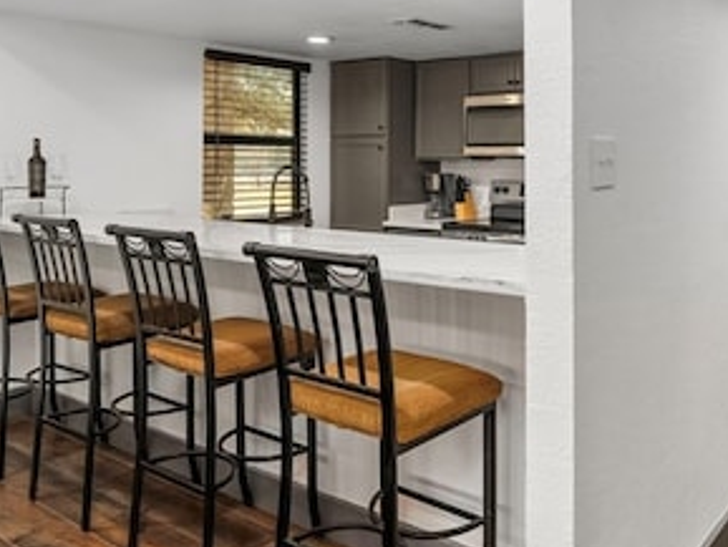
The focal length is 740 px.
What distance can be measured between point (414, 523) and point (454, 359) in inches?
22.4

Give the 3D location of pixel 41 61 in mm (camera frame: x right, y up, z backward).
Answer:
(-1653, 1136, -4160)

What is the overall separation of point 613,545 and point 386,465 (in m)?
0.57

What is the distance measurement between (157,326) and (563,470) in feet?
5.28

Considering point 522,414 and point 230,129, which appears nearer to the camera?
point 522,414

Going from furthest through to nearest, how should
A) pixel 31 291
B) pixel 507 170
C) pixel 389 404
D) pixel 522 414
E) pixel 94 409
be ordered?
1. pixel 507 170
2. pixel 31 291
3. pixel 94 409
4. pixel 522 414
5. pixel 389 404

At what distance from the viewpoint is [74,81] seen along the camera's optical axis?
14.1 feet

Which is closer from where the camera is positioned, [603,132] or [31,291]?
[603,132]

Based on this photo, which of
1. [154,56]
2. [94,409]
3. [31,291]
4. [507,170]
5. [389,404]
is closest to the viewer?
[389,404]

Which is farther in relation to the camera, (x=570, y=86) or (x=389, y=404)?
(x=389, y=404)

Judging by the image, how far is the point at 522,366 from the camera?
211cm

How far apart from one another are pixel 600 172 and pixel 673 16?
0.65 metres

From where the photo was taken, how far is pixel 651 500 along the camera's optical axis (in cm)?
196

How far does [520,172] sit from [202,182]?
86.9 inches

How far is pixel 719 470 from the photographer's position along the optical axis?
2408 millimetres

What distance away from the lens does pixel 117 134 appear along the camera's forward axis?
4.47 m

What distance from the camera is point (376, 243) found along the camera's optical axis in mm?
2621

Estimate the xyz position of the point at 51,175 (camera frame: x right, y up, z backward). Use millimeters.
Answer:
(-1600, 548, -4247)

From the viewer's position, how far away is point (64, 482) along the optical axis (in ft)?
11.3

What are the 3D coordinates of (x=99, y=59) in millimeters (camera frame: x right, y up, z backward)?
(-1443, 1221, -4371)

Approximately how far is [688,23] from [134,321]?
212 centimetres

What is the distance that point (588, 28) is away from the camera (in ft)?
4.96

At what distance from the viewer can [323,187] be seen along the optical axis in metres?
5.76
